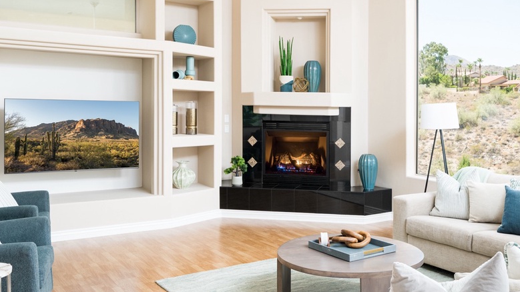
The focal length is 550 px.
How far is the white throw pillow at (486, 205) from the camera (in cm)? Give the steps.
Edges: (486, 183), (486, 222)
Physical span ≈ 30.4 cm
Span in pixels = 222 − 183 = 39 px
Depth = focal length × physical span / span in pixels = 550 × 30.4 / 39 = 428.7 cm
